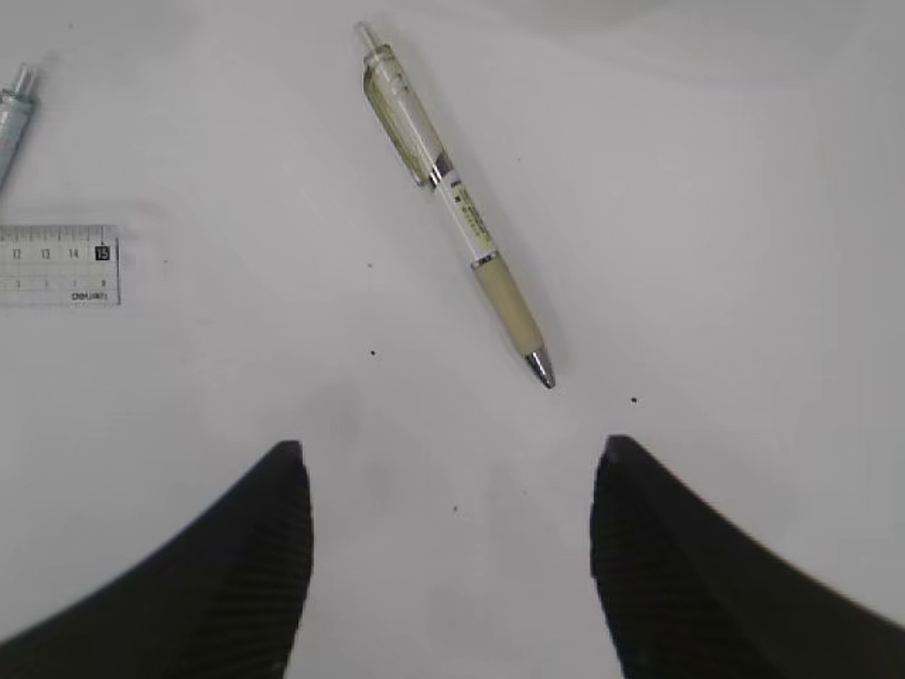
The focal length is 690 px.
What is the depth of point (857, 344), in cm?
26.6
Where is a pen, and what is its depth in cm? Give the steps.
Position in the image: (390, 95)
Edge pixels: (357, 32), (546, 386)
Apparent span = √((546 - 357)² + (386 - 32)²) = 401 px
Actual span ≈ 14.7 cm
Distance from the camera = focal length × actual span / apparent span = 690 × 14.7 / 401 = 25.3 cm
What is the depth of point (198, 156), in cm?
25.8
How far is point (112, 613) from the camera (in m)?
0.07
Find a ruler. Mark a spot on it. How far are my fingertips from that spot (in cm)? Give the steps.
Where the fingertips would meet: at (449, 459), depth ≈ 12.1 cm
Ruler: at (51, 265), depth ≈ 25.8 cm
Forward = object depth - fingertip depth = 25.8 - 12.1 = 13.7 cm
Right of the fingertips ≈ -14.8 cm
Down from the fingertips ≈ -4.3 cm
Total distance = √(forward² + right² + down²) = √(13.7² + (-14.8)² + (-4.3)²) = 20.6 cm
